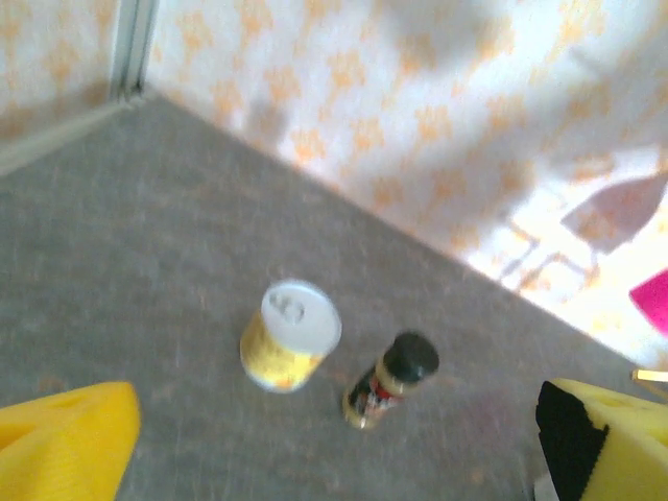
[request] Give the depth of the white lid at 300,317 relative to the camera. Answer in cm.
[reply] around 35.3 centimetres
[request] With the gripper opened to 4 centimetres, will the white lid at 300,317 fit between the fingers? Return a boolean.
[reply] false
